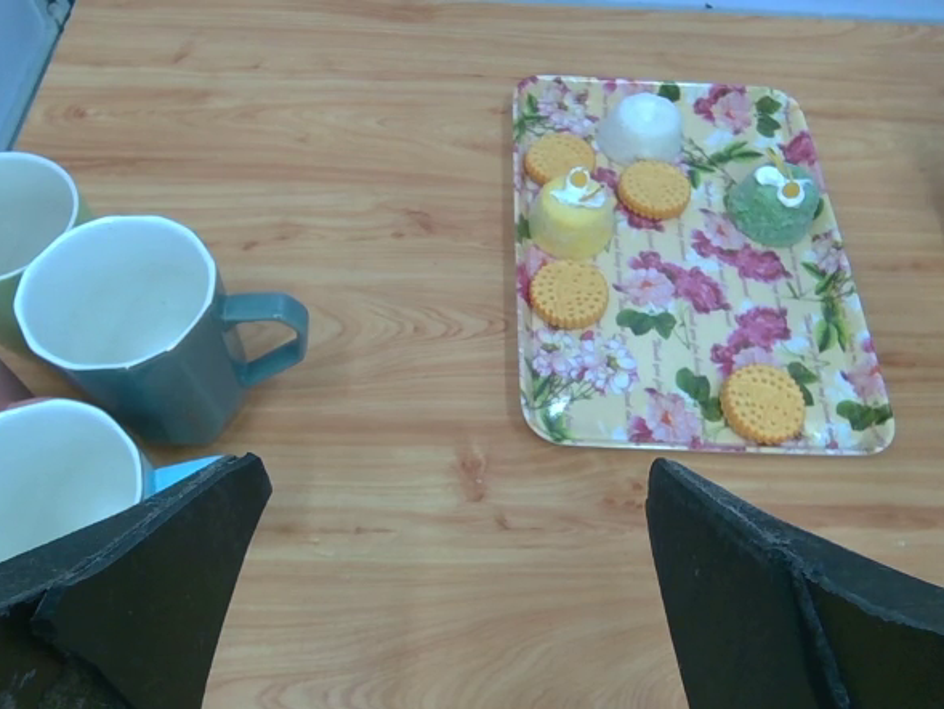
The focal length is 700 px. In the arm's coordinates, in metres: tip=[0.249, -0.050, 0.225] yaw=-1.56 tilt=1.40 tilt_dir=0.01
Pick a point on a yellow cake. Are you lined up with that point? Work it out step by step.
Yellow cake: pixel (574, 204)
Going straight down, the gripper lands at: (439, 644)
Offset right in the image: about 0.080 m
Offset up in the image: about 0.252 m
Image right, in the arm's axes = (cos(yaw), sin(yaw)) = (cos(-1.56), sin(-1.56)) = (0.011, -1.000)
Image up, in the arm's axes = (-sin(yaw), cos(yaw)) = (1.000, 0.011)
Move = offset right * image right + offset up * image up = 0.080 * (0.011, -1.000) + 0.252 * (1.000, 0.011) = (0.253, -0.077) m
Goal = tip + move = (0.249, -0.050) + (0.253, -0.077) = (0.502, -0.127) m
Length of the move = sqrt(0.253^2 + (-0.077)^2) = 0.264 m
Lined up (within 0.02 m)? 0.264 >= 0.02, so no
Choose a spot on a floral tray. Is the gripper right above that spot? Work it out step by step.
Floral tray: pixel (726, 303)
Going straight down, the gripper lands at: (439, 644)
Offset right in the image: about 0.179 m
Offset up in the image: about 0.204 m
Image right, in the arm's axes = (cos(yaw), sin(yaw)) = (cos(-1.56), sin(-1.56)) = (0.011, -1.000)
Image up, in the arm's axes = (-sin(yaw), cos(yaw)) = (1.000, 0.011)
Move = offset right * image right + offset up * image up = 0.179 * (0.011, -1.000) + 0.204 * (1.000, 0.011) = (0.206, -0.177) m
Goal = tip + move = (0.249, -0.050) + (0.206, -0.177) = (0.455, -0.227) m
Length of the move = sqrt(0.206^2 + (-0.177)^2) = 0.272 m
Lined up (within 0.02 m)? 0.272 >= 0.02, so no
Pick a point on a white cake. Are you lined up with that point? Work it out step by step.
White cake: pixel (641, 127)
Going straight down, the gripper lands at: (439, 644)
Offset right in the image: about 0.134 m
Offset up in the image: about 0.329 m
Image right, in the arm's axes = (cos(yaw), sin(yaw)) = (cos(-1.56), sin(-1.56)) = (0.011, -1.000)
Image up, in the arm's axes = (-sin(yaw), cos(yaw)) = (1.000, 0.011)
Move = offset right * image right + offset up * image up = 0.134 * (0.011, -1.000) + 0.329 * (1.000, 0.011) = (0.330, -0.130) m
Goal = tip + move = (0.249, -0.050) + (0.330, -0.130) = (0.579, -0.180) m
Length of the move = sqrt(0.330^2 + (-0.130)^2) = 0.355 m
Lined up (within 0.02 m)? 0.355 >= 0.02, so no
